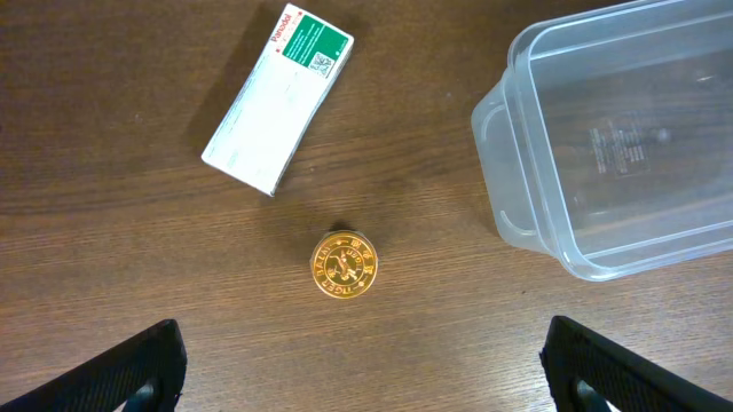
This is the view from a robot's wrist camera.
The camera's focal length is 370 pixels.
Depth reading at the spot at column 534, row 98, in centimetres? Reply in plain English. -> Somewhere near 18.2 cm.
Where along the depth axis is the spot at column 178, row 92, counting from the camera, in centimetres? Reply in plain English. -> The depth is 26.7 cm.
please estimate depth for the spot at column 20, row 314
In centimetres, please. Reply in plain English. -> It's about 25.1 cm away.
